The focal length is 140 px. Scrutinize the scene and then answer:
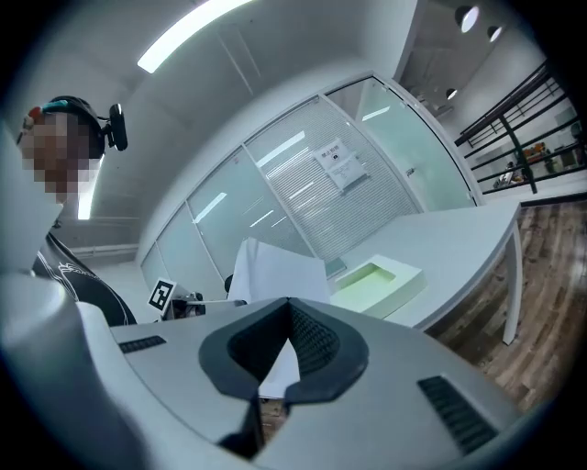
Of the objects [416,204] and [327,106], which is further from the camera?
[327,106]

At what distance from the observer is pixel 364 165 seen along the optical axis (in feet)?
3.97

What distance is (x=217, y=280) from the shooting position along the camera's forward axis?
5.197 feet

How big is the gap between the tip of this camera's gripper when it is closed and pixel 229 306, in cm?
16.7

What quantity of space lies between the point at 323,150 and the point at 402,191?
2.954 feet

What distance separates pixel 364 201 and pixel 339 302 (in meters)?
1.03

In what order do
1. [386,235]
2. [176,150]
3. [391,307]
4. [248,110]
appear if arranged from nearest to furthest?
[391,307]
[386,235]
[248,110]
[176,150]

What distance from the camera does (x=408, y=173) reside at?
1.13 metres

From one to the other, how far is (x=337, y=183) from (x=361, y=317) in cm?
136.1

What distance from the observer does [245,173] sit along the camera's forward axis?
1.49 m

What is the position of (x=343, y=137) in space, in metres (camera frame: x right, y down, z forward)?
(0.551, -0.997, 1.246)

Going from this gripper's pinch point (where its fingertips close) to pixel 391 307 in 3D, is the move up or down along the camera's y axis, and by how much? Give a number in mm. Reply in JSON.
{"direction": "down", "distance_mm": 157}

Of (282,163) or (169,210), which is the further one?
(169,210)

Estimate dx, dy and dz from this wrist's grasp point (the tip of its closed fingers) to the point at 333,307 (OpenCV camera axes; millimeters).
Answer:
(36, 0, -19)

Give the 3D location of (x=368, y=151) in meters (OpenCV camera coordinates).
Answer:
(0.789, -0.828, 1.197)

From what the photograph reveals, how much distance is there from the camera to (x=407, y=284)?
11.82 inches

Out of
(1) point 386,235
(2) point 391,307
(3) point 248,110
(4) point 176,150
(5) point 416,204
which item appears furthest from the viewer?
(4) point 176,150

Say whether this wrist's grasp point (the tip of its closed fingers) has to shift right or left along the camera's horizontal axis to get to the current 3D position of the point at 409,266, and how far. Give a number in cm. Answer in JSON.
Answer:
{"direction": "right", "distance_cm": 38.0}

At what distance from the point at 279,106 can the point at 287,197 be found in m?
1.24

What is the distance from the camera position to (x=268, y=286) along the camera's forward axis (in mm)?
259

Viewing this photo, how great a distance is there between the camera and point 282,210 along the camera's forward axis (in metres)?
1.40

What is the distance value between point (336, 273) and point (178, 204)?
229.2 centimetres

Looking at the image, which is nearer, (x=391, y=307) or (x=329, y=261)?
(x=391, y=307)

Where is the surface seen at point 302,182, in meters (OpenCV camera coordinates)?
(0.110, -0.499, 1.346)

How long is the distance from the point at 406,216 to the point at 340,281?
871 mm

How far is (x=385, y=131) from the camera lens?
116.9 centimetres

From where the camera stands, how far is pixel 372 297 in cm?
34.9
